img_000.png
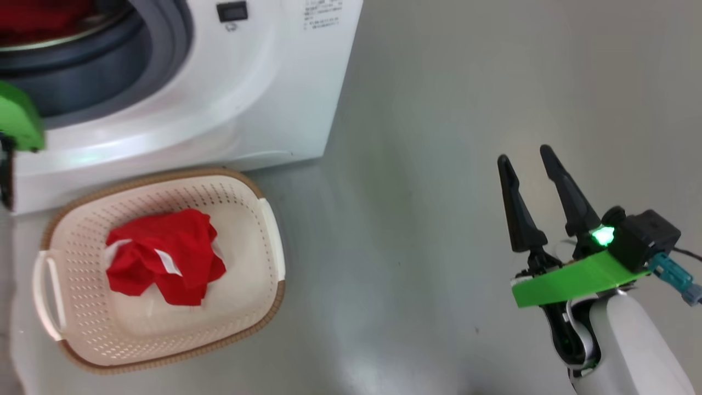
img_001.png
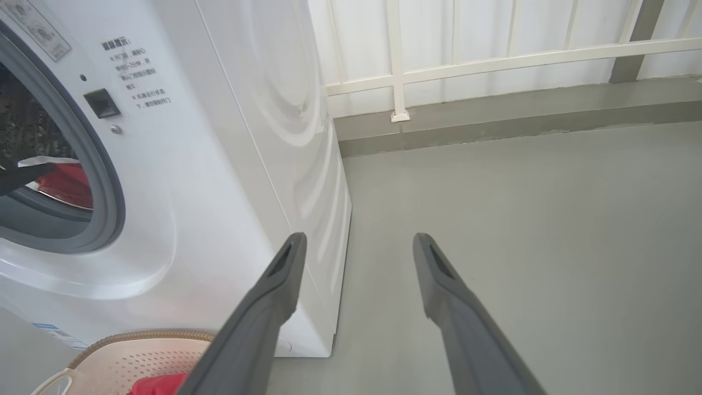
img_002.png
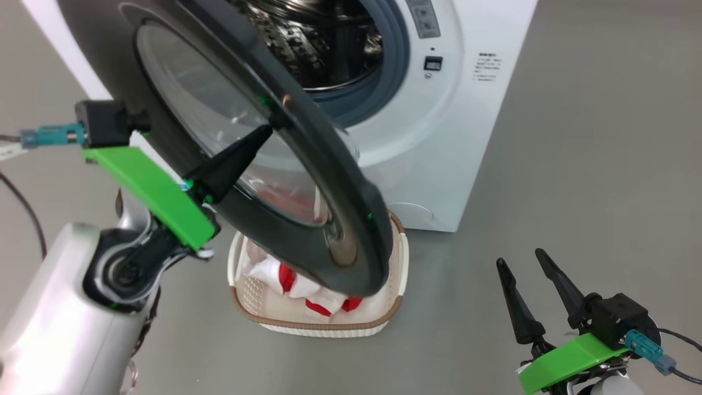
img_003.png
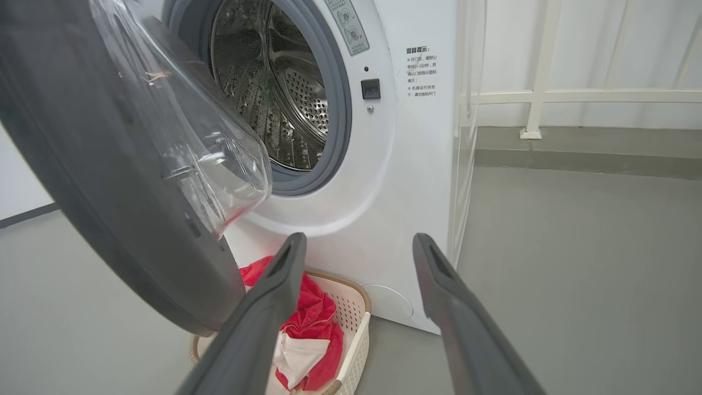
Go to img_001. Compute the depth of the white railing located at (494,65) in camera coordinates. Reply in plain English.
1.004 metres from the camera.
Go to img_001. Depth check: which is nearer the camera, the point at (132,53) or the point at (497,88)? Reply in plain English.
The point at (132,53) is closer to the camera.
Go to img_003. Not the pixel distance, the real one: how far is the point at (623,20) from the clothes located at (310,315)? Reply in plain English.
It comes to 1.313 metres.
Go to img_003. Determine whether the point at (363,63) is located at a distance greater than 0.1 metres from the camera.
yes
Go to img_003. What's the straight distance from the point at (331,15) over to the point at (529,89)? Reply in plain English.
Estimated: 1.070 metres.
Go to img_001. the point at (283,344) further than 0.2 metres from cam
yes
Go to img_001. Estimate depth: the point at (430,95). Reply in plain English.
I'd say 1.171 metres.
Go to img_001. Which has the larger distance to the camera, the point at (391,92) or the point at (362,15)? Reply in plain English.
The point at (391,92) is the farther one.
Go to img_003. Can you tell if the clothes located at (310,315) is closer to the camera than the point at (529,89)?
yes
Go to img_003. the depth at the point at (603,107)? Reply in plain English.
About 1.015 metres.
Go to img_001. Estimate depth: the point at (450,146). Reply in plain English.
Roughly 1.063 metres.
